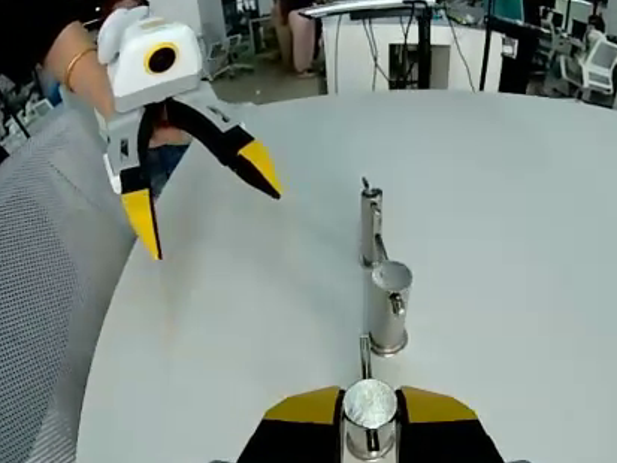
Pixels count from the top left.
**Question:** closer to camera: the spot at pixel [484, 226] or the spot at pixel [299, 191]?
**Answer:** spot at pixel [484, 226]

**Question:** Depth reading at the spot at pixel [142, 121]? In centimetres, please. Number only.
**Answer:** 21.9

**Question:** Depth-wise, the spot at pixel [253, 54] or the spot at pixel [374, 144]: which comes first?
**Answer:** spot at pixel [374, 144]

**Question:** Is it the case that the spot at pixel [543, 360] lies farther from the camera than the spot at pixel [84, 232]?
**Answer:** No.

